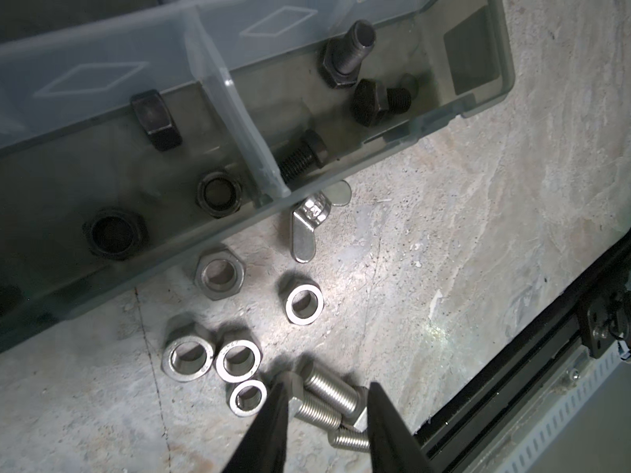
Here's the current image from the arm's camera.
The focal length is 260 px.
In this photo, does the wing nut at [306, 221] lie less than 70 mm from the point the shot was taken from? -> No.
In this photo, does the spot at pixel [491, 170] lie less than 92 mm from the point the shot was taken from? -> No.
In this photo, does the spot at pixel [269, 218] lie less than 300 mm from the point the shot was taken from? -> Yes.
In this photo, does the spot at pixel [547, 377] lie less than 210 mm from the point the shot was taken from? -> No.
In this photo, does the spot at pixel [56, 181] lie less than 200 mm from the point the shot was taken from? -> Yes.
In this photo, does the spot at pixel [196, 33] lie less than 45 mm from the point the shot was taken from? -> No.
